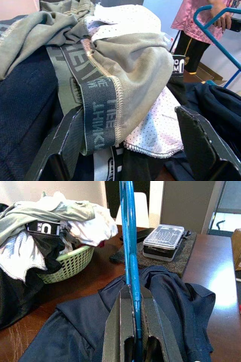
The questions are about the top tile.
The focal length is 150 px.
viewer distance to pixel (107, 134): 11 cm
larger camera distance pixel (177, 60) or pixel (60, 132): pixel (177, 60)
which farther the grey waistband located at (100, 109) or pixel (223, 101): pixel (223, 101)
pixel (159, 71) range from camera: 14 cm
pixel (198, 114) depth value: 9 cm
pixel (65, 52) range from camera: 15 cm
